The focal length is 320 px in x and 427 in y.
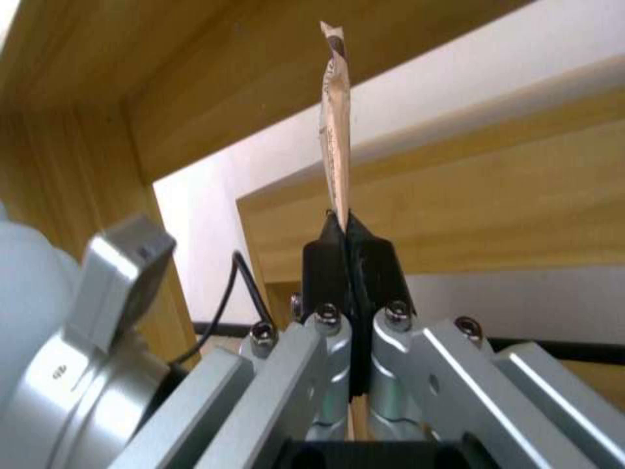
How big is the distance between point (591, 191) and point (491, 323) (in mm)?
618

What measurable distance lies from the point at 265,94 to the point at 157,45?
0.840 feet

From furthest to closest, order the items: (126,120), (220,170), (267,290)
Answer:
(220,170)
(126,120)
(267,290)

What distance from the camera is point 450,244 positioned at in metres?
0.272

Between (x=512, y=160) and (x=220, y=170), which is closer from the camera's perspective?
(x=512, y=160)

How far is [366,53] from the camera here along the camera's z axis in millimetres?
477

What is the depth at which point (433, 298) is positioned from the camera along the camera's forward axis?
2.635 feet

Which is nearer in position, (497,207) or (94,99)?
(497,207)

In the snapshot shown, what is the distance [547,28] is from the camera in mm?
570

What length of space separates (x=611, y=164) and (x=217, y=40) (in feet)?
2.026

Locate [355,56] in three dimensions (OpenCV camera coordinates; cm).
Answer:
(6.2, -20.7, 48.5)

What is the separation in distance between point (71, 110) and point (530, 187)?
89.2cm

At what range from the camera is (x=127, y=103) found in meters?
0.804

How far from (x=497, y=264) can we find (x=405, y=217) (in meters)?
0.079

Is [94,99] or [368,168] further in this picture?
[94,99]

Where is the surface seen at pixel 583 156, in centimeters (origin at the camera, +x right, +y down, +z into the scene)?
(18.0, -4.0, 21.0)

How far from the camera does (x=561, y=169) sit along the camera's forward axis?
8.58 inches

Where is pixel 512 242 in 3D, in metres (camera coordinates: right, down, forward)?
(0.154, 0.004, 0.246)

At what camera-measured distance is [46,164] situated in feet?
2.222

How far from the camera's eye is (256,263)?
395 mm

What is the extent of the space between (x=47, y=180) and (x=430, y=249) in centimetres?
79.8

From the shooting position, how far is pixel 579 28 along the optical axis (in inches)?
21.69

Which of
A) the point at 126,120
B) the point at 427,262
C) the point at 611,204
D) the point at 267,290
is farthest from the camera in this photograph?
the point at 126,120
